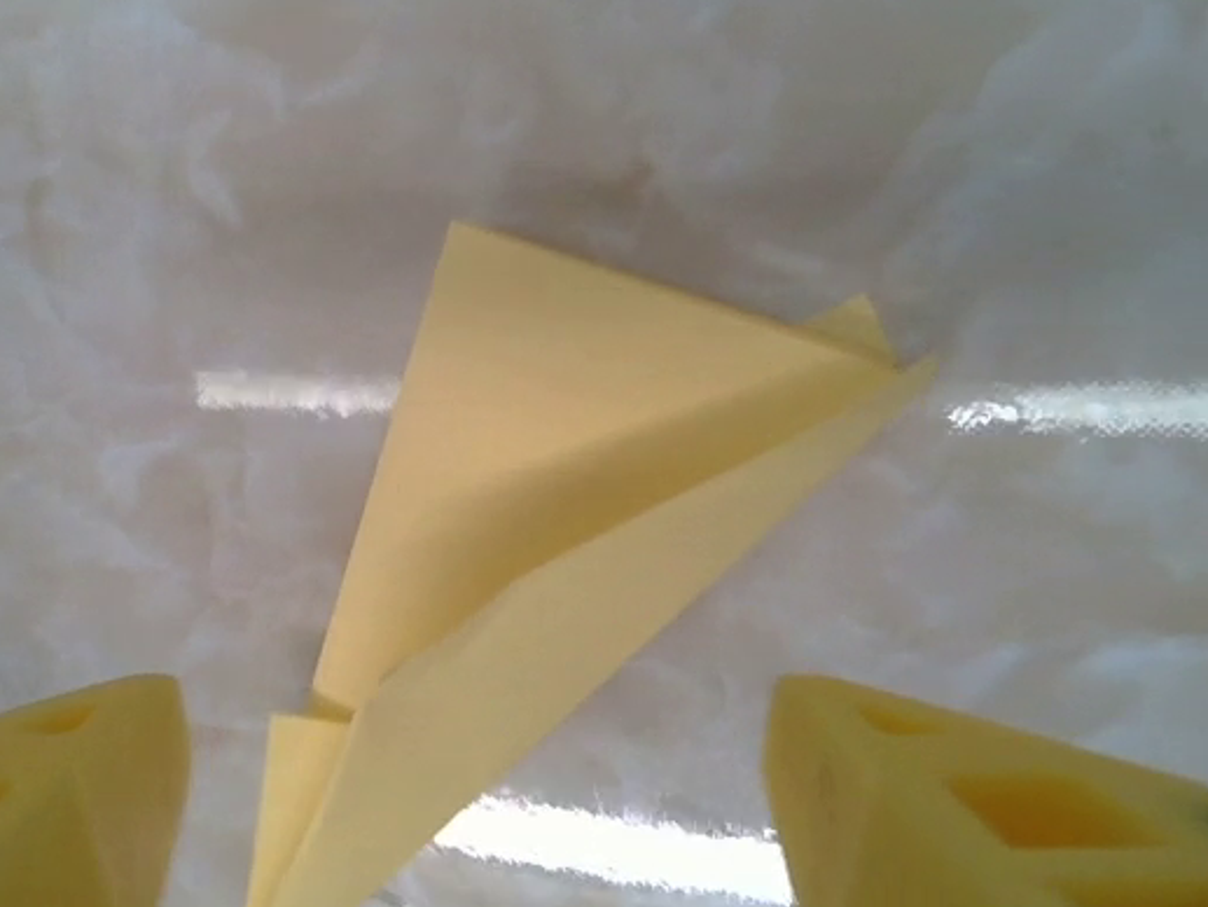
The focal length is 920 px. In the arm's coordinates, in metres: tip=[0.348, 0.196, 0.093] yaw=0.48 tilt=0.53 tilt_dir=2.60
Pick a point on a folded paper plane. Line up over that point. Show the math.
Folded paper plane: pixel (543, 480)
Going straight down, the gripper lands at: (605, 556)
Gap right in the image ≈ -0.012 m
Gap up in the image ≈ 0.013 m
Image right, in the arm's axes = (cos(yaw), sin(yaw)) = (cos(0.48), sin(0.48)) = (0.887, 0.462)
Image up, in the arm's axes = (-sin(yaw), cos(yaw)) = (-0.462, 0.887)
Move = gap right * image right + gap up * image up = -0.012 * (0.887, 0.462) + 0.013 * (-0.462, 0.887) = (-0.017, 0.006) m
Goal = tip + move = (0.348, 0.196) + (-0.017, 0.006) = (0.331, 0.202) m
Distance to move = sqrt((-0.017)^2 + 0.006^2) = 0.018 m
Lined up before the move (within 0.02 m)? 0.018 < 0.02, so yes
